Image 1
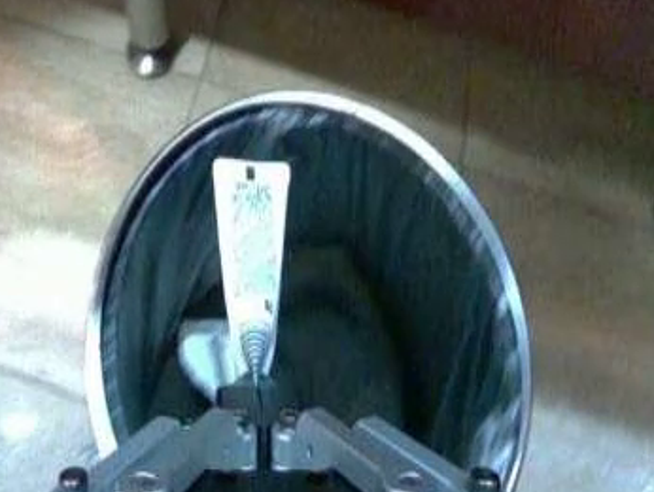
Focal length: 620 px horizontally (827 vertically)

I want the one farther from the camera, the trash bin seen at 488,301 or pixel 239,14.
pixel 239,14

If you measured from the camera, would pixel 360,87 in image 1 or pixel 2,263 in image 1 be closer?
pixel 2,263 in image 1

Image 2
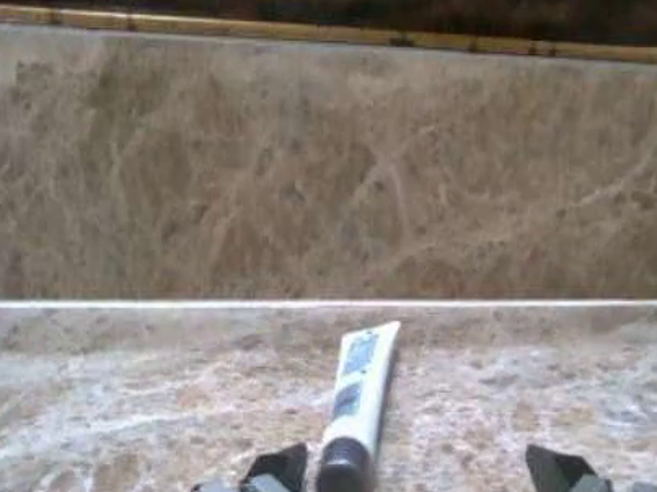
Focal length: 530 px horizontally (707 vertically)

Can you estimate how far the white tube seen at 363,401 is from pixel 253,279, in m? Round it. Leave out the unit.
0.14

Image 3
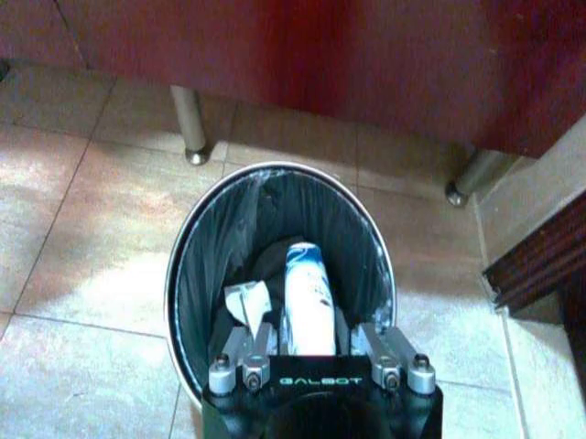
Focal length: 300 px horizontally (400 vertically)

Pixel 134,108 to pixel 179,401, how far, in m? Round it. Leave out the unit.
0.53

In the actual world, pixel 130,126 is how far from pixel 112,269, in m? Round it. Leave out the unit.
0.27

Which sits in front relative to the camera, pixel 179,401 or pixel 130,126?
pixel 179,401

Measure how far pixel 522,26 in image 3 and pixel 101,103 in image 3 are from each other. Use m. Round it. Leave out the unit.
0.83

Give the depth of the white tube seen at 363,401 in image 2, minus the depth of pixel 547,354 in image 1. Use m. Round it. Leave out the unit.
-0.45

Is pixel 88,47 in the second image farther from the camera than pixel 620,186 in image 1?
no

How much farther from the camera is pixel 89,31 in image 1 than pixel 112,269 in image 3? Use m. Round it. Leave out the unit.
0.13

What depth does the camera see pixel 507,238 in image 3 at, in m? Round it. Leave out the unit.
0.60

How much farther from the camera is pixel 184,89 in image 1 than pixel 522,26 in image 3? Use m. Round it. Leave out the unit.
0.33

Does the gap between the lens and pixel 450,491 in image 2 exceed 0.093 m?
yes

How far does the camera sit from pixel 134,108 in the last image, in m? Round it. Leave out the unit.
0.72

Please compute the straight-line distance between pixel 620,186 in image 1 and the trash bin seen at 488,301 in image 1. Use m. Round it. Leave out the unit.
0.46

